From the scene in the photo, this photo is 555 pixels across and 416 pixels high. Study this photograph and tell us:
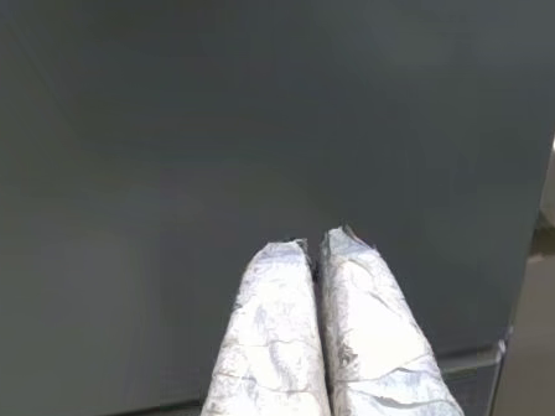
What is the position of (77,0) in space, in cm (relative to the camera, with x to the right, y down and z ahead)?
(-5.9, -6.0, 24.1)

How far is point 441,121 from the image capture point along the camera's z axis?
0.298m

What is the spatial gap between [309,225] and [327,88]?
57 millimetres

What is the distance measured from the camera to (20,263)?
0.292 meters

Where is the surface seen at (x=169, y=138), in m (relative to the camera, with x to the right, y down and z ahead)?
(-0.037, -0.023, 0.274)

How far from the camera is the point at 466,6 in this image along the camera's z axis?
10.71 inches

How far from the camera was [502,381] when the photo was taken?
0.539 meters

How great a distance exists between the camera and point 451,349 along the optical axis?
37.9 centimetres

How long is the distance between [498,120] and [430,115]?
0.028 metres

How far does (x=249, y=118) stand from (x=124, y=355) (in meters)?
0.120

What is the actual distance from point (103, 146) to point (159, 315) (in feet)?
0.268

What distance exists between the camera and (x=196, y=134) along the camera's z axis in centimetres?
27.6

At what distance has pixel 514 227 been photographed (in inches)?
13.37

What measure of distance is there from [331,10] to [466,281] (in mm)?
146

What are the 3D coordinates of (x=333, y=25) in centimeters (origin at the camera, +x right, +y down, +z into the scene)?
(1.7, -5.7, 26.5)

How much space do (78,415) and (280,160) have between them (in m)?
0.152

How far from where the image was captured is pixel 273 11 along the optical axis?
257 millimetres

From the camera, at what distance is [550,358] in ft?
1.754
